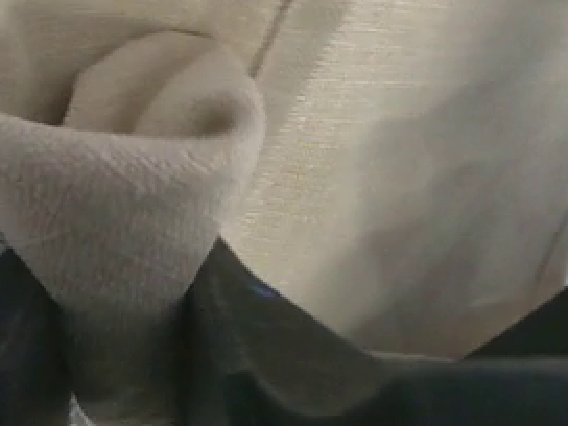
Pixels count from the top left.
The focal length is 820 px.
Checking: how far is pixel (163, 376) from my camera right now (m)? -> 0.125m.
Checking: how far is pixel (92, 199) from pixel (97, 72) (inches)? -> 1.4in.
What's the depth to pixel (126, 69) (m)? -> 0.130m.
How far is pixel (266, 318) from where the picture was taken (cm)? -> 9.3cm.
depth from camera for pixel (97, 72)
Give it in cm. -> 12.9cm.
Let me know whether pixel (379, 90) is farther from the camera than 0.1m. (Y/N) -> Y.
